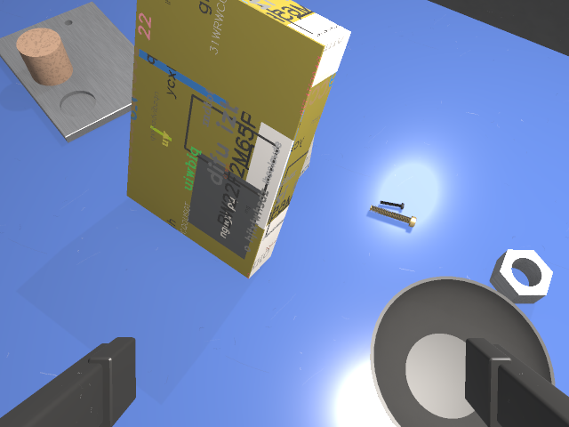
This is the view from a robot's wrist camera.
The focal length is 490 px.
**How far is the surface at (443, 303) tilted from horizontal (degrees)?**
43°

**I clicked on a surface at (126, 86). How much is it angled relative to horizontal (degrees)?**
0°

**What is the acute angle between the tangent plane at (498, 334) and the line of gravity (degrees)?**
48°

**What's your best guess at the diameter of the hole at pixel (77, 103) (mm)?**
31 mm

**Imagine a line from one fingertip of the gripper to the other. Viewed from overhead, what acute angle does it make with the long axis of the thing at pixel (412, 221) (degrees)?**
18°

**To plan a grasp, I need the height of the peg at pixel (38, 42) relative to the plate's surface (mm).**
35 mm

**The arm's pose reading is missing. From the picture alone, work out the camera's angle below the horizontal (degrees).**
60°

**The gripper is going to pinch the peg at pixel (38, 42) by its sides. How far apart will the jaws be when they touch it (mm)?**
36 mm

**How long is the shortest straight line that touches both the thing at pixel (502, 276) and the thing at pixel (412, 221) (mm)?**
74 mm

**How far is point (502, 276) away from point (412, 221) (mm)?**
83 mm

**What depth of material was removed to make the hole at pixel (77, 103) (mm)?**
4 mm

